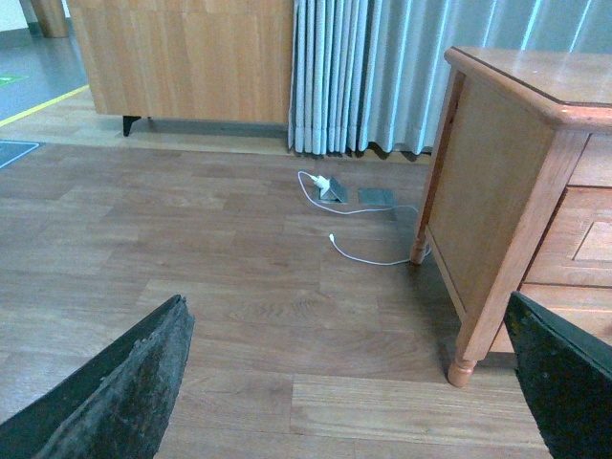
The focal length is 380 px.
What's the difference between how far the surface at <520, 251> is and how far the surface at <98, 362> is from the camera? Measure in millimetres. A rough figure will do. 431
What's the difference between how far the surface at <387, 138> is and how far the surface at <554, 120> is from the camera? Measure in millimetres. A rough figure will do. 1182
What's the difference between how far the surface at <318, 119> is and how far the surface at <584, 179> is from the camera? Measure in millimetres. A rough figure will do. 1029
